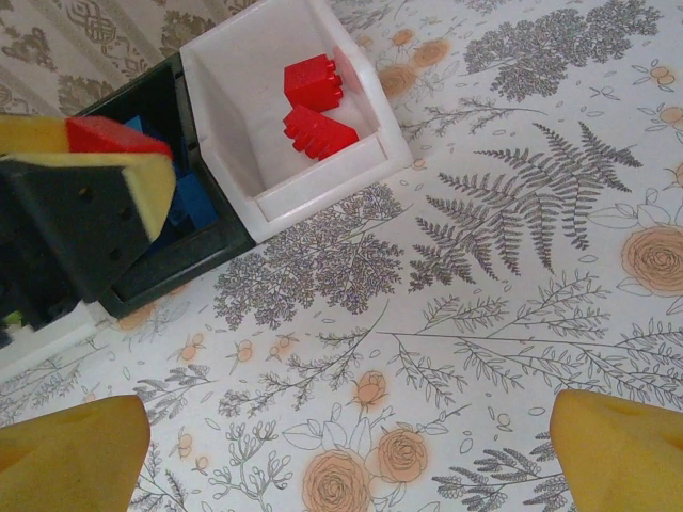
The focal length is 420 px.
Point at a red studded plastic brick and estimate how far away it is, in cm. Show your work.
Position in the image: (318, 136)
Edges: (309, 156), (326, 118)
Apparent size = √((326 − 309)² + (156 − 118)²) = 42 px
Real size ≈ 3.3 cm
Distance from the camera = focal length × real size ÷ apparent size = 420 × 3.3 ÷ 42 = 33.0 cm
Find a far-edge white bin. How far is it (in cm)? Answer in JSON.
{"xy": [221, 58], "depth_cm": 34.7}
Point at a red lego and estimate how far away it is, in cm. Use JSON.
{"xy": [93, 133], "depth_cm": 19.9}
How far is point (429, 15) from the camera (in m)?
0.375
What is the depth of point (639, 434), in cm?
6.9
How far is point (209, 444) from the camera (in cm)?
26.3
